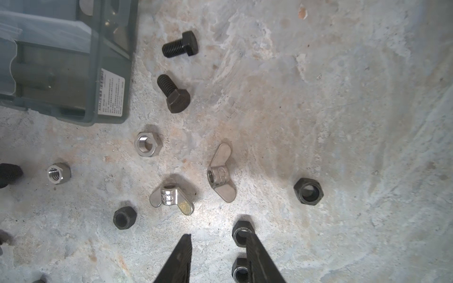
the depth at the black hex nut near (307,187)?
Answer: 146 mm
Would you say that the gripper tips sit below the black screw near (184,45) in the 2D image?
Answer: yes
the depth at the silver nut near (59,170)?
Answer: 185 mm
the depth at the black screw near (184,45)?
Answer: 142 mm
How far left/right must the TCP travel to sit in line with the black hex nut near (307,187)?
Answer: 84 mm to the right
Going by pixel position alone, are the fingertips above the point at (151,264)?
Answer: yes
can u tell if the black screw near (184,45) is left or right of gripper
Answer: left
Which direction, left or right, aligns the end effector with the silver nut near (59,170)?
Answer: left
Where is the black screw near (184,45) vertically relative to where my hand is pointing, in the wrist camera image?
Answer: 104 mm up
